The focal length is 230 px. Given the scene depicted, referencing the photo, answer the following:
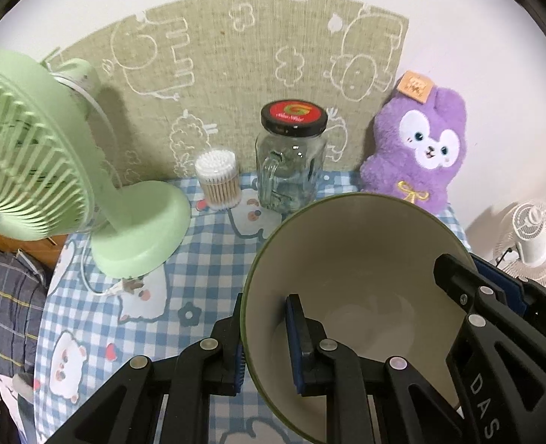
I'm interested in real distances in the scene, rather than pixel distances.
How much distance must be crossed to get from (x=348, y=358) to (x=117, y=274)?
11.71 inches

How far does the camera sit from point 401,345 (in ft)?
0.390

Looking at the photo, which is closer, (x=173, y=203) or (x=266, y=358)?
(x=266, y=358)

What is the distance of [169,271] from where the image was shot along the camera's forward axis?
26.4 centimetres

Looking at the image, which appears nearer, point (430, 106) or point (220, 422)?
point (220, 422)

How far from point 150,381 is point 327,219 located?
11.3cm

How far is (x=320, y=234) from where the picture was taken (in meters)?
0.126

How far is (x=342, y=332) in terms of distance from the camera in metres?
0.130

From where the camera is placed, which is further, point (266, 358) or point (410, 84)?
point (410, 84)

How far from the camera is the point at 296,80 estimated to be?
0.832 feet

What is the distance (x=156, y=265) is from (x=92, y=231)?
0.139 meters

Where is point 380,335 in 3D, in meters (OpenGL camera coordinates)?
(0.072, -0.073, -0.127)

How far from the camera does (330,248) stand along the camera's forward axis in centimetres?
13.3

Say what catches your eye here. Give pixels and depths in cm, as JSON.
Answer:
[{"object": "green bowl", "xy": [362, 263], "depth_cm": 13.8}]

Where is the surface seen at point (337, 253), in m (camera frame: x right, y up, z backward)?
(0.039, -0.019, -0.136)

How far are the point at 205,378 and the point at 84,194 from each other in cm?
15.2

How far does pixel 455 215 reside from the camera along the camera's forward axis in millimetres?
329

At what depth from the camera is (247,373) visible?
0.194 meters
